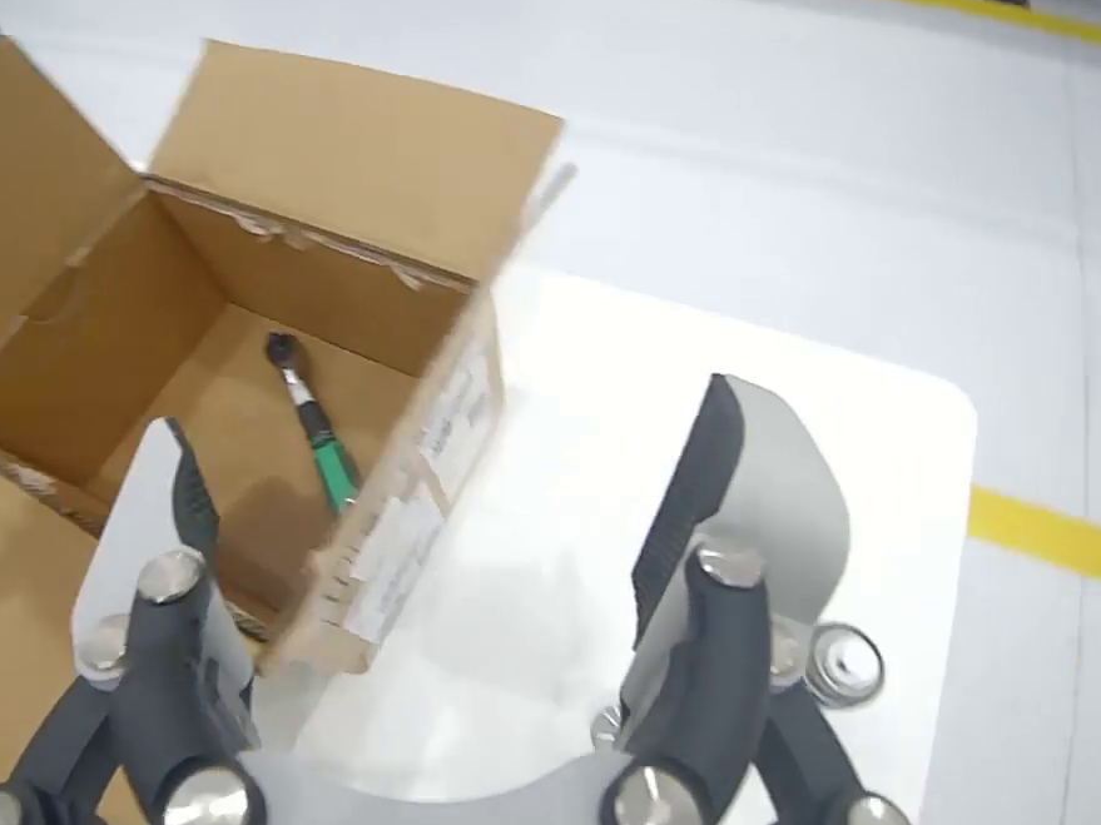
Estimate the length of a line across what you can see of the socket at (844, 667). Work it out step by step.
Physical span ~ 4.1 cm
Edges: (844, 625), (844, 707)
Span in pixels = 707 - 625 = 82 px
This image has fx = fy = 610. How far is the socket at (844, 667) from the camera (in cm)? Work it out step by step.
Distance from the camera = focal length * physical span / span in pixels = 610 * 4.1 / 82 = 30.5 cm
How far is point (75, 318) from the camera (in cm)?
45.5
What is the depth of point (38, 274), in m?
0.423
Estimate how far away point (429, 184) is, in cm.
39.6
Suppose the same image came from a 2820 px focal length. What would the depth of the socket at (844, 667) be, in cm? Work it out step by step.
Distance from the camera = focal length * physical span / span in pixels = 2820 * 4.1 / 82 = 141.0 cm
